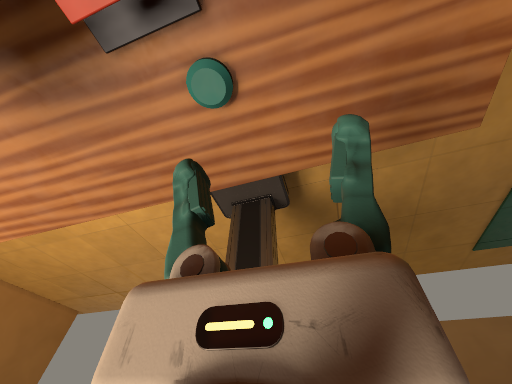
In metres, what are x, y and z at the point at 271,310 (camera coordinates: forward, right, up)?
(0.043, 0.003, -0.024)

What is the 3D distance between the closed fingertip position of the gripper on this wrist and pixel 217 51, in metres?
0.211

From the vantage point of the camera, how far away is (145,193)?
425 mm

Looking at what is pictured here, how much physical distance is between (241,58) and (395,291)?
0.965 feet

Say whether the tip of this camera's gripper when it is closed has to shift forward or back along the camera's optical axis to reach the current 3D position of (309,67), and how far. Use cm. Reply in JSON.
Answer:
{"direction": "forward", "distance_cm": 14.9}

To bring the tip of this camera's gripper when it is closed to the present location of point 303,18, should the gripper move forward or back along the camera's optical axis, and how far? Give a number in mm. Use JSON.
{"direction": "forward", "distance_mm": 116}

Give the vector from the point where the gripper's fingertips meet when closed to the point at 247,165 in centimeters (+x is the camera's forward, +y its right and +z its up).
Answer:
(25.3, -2.0, 2.5)

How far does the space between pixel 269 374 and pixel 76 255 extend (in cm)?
278.2

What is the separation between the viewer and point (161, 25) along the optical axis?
237 mm

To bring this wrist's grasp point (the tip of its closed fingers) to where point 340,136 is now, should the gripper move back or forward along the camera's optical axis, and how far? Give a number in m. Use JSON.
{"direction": "back", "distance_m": 0.026}

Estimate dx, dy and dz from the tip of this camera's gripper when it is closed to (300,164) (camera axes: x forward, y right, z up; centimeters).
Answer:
(25.0, 7.3, 2.6)

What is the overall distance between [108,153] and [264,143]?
0.266m

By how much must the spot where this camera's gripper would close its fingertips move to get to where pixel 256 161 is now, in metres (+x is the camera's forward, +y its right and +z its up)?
(0.247, -0.004, 0.031)

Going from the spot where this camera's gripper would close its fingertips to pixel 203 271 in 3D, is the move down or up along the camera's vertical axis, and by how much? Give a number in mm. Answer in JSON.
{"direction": "down", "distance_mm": 49}

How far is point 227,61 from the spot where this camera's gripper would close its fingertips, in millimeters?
207

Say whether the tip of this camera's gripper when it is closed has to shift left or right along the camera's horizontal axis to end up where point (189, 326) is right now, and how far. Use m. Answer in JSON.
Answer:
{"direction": "left", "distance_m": 0.019}

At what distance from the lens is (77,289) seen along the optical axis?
2.650 metres

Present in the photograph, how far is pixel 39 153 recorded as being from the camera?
364 mm

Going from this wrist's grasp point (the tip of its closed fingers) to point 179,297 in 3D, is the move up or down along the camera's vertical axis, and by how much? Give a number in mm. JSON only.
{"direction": "down", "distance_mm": 48}

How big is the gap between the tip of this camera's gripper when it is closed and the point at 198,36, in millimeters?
219
